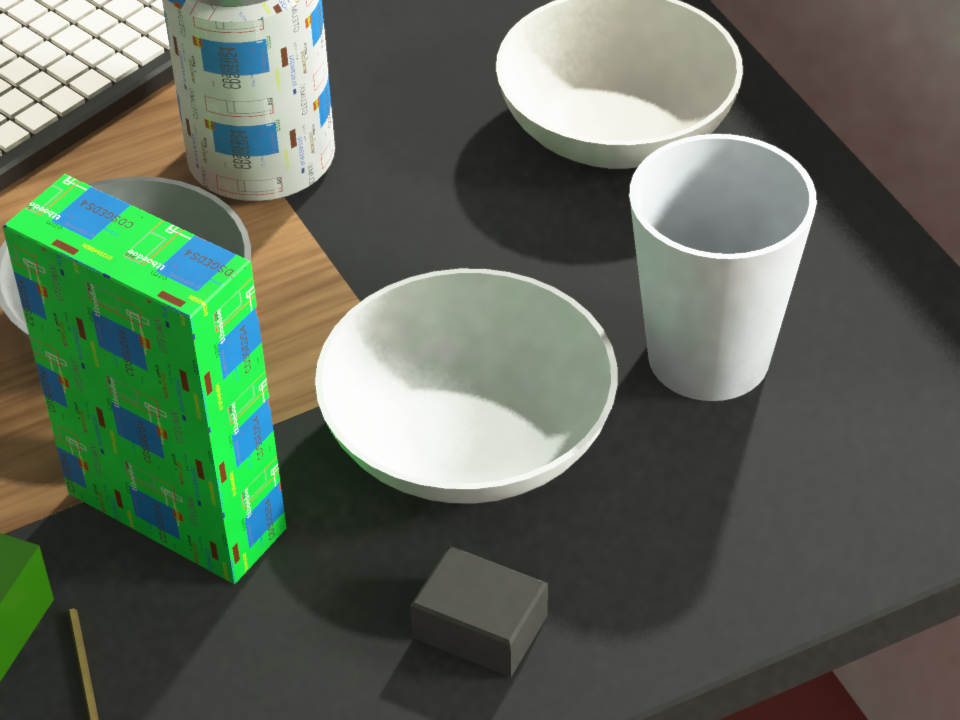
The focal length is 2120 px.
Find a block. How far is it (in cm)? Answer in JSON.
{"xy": [479, 610], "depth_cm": 88.5}
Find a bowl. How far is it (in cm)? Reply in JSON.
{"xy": [466, 384], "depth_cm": 100.3}
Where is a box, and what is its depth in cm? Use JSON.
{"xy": [151, 373], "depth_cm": 85.2}
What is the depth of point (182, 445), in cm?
87.5
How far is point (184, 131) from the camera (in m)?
1.089
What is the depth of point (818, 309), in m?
1.039
